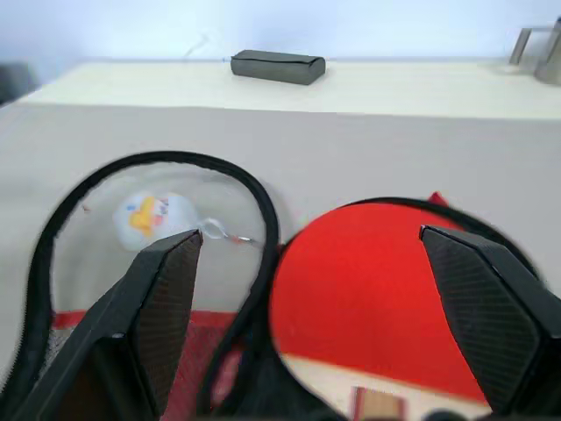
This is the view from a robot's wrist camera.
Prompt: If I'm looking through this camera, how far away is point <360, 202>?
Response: around 11.4 inches

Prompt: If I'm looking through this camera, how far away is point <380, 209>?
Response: around 10.9 inches

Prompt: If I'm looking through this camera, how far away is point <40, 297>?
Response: around 9.1 inches

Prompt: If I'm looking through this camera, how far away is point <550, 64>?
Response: around 17.7 inches

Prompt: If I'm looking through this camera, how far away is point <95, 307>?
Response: around 2.5 inches

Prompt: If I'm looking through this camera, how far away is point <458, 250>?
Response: around 3.3 inches

